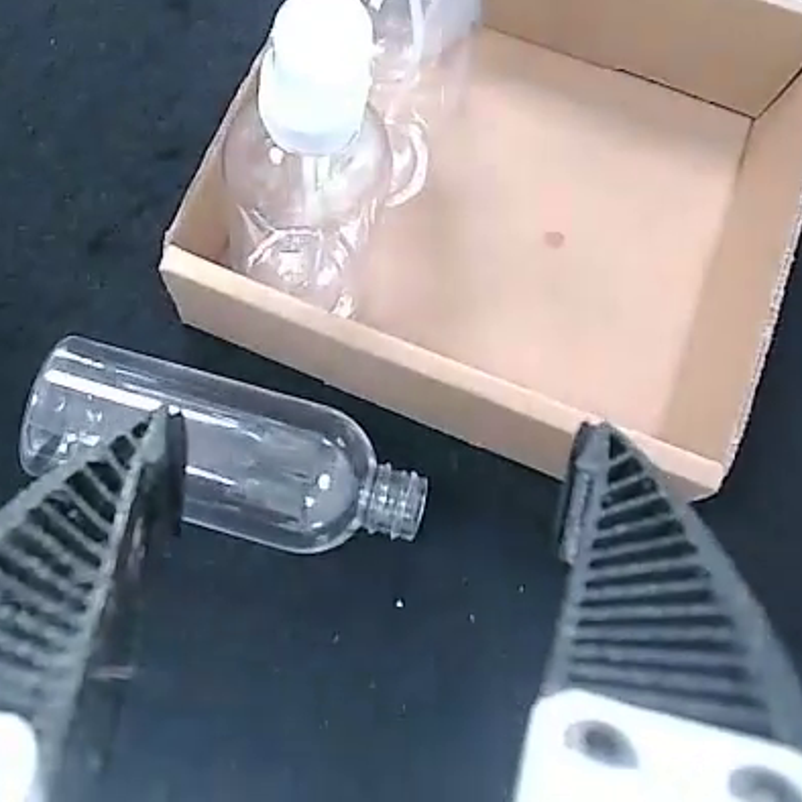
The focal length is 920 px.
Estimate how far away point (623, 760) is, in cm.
7.7
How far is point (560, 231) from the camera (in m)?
0.301
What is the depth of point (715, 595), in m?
0.095
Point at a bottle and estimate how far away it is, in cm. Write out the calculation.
Pixel: (220, 467)
Endpoints: (30, 397), (422, 513)
Span in pixels = √((422 − 30)² + (513 − 397)²) = 409 px
True span ≈ 11.4 cm
Depth = focal length × true span / span in pixels = 920 × 11.4 / 409 = 25.6 cm
